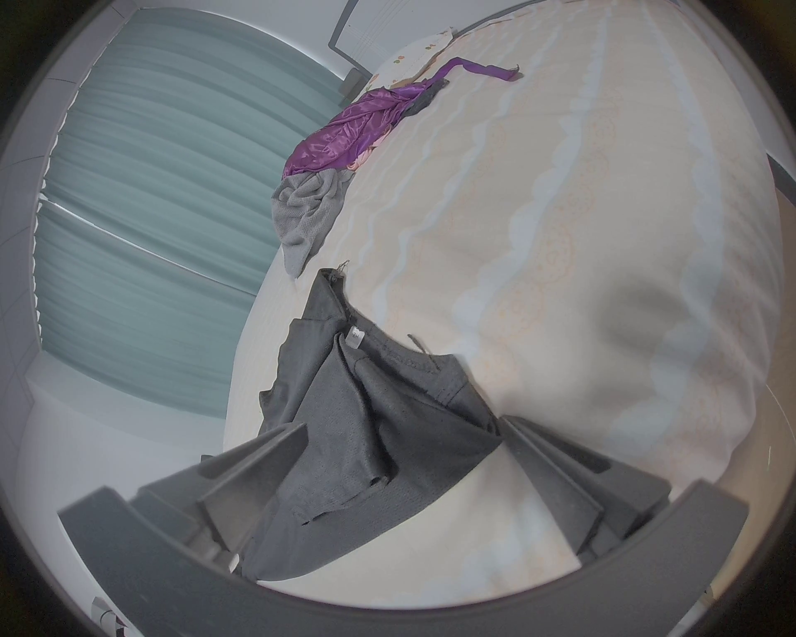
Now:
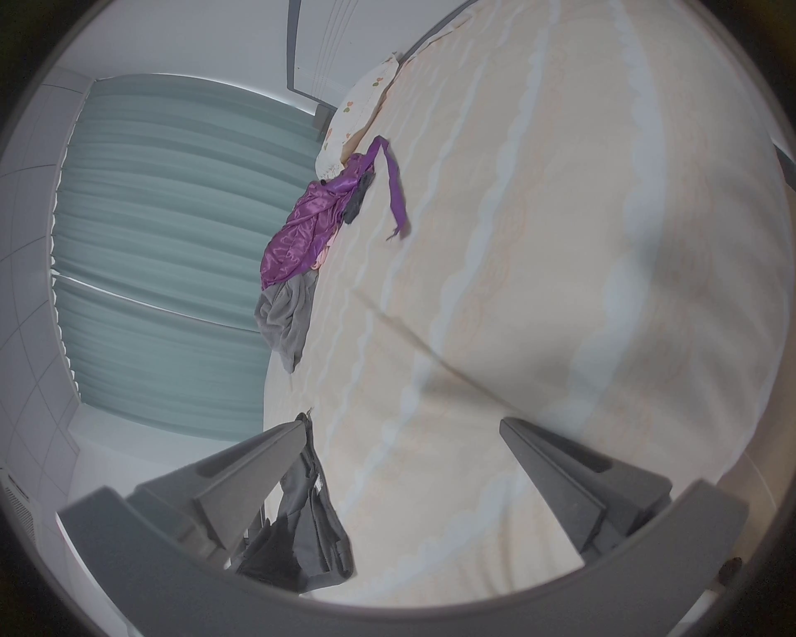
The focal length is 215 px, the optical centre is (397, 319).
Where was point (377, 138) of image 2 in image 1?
[451, 61]
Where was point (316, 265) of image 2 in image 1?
[353, 166]
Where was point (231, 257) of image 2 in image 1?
[228, 203]
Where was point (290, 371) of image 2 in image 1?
[296, 274]
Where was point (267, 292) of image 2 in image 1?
[293, 178]
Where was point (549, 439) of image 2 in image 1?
on the gripper
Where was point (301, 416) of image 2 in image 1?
[330, 277]
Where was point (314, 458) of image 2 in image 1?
[355, 316]
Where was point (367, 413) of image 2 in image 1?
[515, 156]
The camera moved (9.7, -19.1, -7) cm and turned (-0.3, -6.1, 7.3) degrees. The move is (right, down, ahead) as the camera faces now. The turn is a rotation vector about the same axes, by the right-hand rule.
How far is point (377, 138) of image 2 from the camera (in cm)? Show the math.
Match in image 1: (451, 61)
Lens distortion: too large to triangulate
Estimated depth ≈ 29.1 cm
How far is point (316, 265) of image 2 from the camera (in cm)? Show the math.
Match in image 1: (353, 166)
Lens distortion: too large to triangulate
Estimated depth ≈ 47.4 cm
